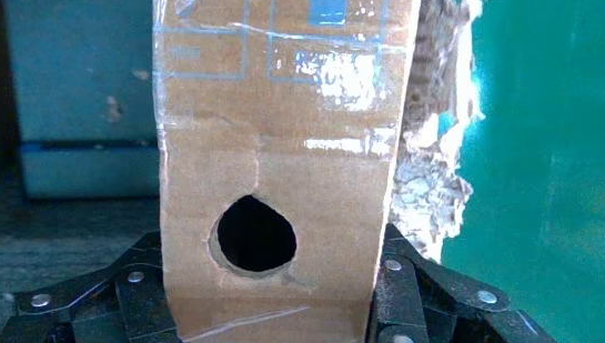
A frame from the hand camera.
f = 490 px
Tell me how far it is between pixel 553,179 and pixel 501,52. (Unit: mm) Number only.
132
Distance, pixel 555,30 to pixel 37,134 (mm)? Number only.
420
Distance between pixel 603,155 and pixel 543,10 please
(Unit: mm) Number only.
149
What's the camera's distance to pixel 603,155 (mm)? Number only.
464
what depth is pixel 37,134 at
(Unit: mm) Number only.
363
Give me the depth of pixel 555,30. (Unit: mm) Number only.
415
